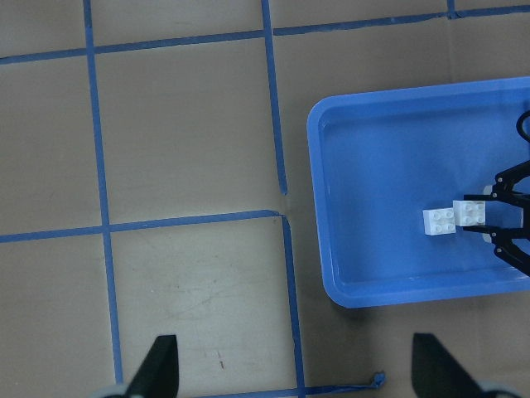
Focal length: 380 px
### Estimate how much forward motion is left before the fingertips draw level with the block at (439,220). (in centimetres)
33.3

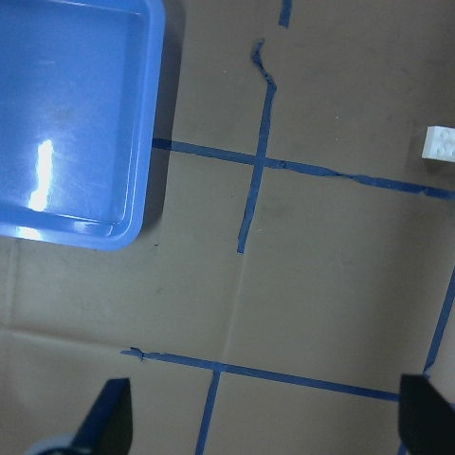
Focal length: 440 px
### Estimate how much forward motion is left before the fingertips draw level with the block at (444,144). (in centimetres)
29.4

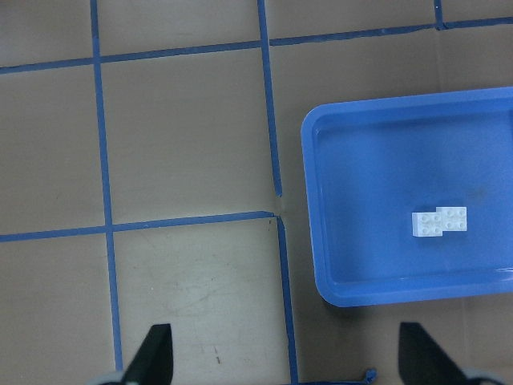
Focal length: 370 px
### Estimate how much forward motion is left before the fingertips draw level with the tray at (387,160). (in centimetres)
36.7

